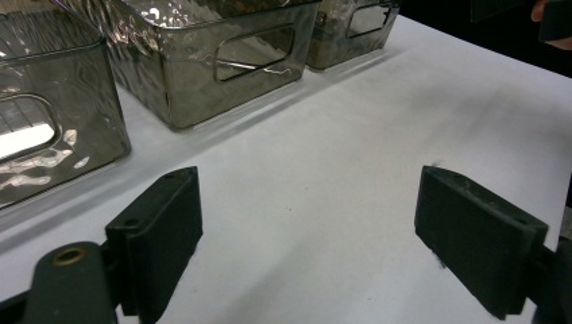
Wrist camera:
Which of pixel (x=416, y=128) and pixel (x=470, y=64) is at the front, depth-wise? Pixel (x=416, y=128)
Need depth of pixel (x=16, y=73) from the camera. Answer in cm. ~12.1 centimetres
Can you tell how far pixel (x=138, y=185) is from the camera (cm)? ~17.9 centimetres
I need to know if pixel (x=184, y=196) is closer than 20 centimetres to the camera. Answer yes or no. Yes
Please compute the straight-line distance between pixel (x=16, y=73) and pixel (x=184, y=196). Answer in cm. ~10.4 centimetres
